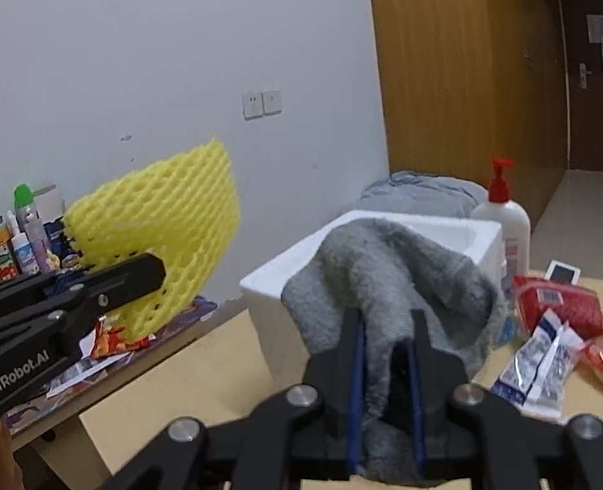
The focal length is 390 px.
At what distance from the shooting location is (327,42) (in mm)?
1485

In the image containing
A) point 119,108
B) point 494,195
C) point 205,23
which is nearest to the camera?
point 494,195

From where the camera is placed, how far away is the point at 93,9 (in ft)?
2.75

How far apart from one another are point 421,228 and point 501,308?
26.1cm

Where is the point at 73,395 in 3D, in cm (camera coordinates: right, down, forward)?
(-33.3, 21.2, 45.4)

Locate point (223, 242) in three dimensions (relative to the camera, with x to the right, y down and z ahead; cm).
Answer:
(-4.4, -0.1, 21.6)

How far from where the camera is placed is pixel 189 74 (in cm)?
111.1

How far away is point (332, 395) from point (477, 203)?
1631mm

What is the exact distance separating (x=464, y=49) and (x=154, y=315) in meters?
1.69

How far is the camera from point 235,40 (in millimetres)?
1194

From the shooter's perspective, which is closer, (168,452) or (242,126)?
(168,452)

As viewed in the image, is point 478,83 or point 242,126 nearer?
point 242,126

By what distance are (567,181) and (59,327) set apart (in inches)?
152.02

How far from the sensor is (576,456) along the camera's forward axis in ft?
0.16

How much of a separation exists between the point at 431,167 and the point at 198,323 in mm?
1503

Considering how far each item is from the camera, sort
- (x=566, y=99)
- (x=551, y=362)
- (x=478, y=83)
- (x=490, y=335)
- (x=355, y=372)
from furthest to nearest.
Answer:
(x=566, y=99) → (x=478, y=83) → (x=551, y=362) → (x=490, y=335) → (x=355, y=372)

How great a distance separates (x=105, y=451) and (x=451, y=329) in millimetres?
422

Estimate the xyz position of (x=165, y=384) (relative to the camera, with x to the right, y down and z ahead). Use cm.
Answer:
(-18.2, 17.8, 46.2)

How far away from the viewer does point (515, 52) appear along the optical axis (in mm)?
1586

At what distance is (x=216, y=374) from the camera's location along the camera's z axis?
46.8cm

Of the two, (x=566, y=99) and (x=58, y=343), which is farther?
(x=566, y=99)

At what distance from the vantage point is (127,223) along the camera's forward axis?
6.69 inches

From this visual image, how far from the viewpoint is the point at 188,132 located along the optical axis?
115.5 centimetres
